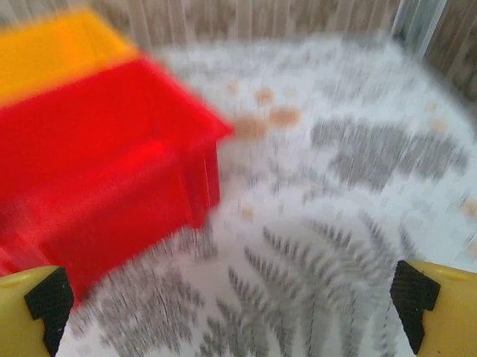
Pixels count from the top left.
Operator: Which way does the yellow bin at (3, 67) travel if it's shoved inward, toward the photo's middle, right or left?
Robot: right
Operator: If the camera pans right, does the glossy red bin at (75, 175) leave the frame earlier or later than whatever is at the centre right now?
Robot: earlier
